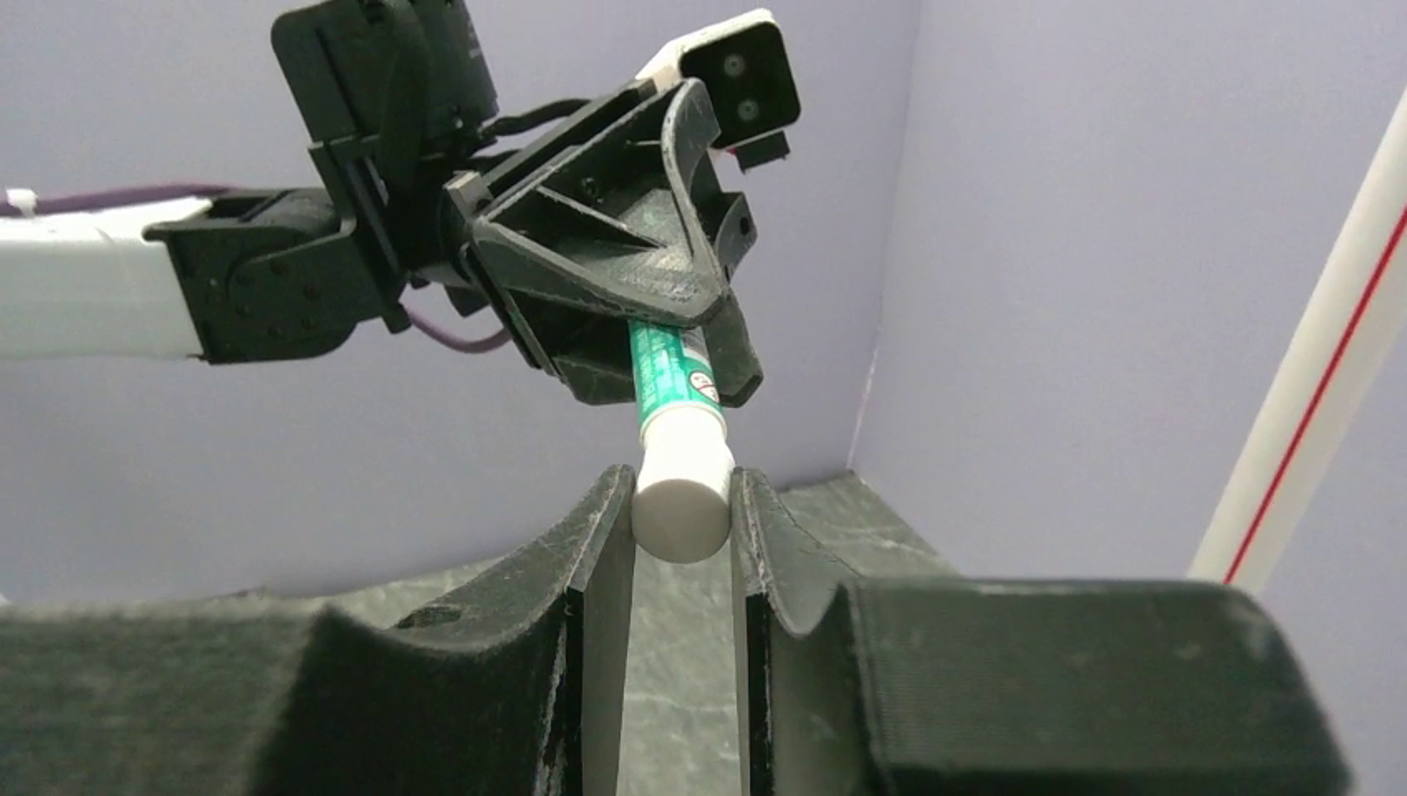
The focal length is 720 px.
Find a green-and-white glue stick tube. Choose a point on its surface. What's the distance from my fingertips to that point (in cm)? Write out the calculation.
Where the fingertips would meet: at (688, 485), depth ≈ 14.9 cm
Green-and-white glue stick tube: at (681, 521), depth ≈ 13.4 cm
Forward = object depth − fingertip depth = 13.4 − 14.9 = -1.5 cm
Right of the fingertips ≈ -0.1 cm
Down from the fingertips ≈ 0.5 cm
Straight-line distance = √(forward² + right² + down²) = √((-1.5)² + (-0.1)² + 0.5²) = 1.6 cm
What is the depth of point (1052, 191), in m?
0.633
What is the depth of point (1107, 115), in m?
0.572
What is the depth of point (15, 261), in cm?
26.4
